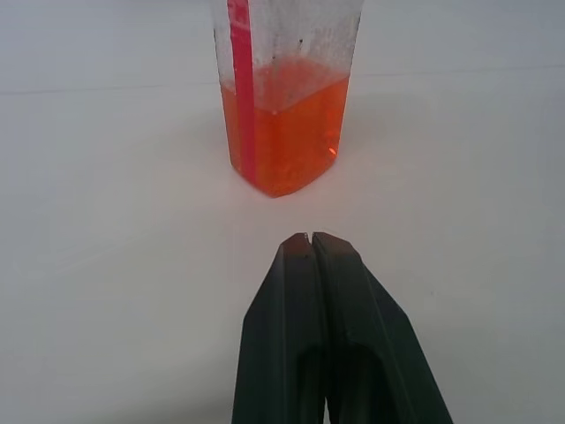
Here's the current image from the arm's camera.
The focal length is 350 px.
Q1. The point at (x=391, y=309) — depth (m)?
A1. about 0.068 meters

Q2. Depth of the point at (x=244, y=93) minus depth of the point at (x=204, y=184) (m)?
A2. about -0.041 meters

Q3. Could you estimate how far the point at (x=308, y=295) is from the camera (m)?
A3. about 0.068 meters

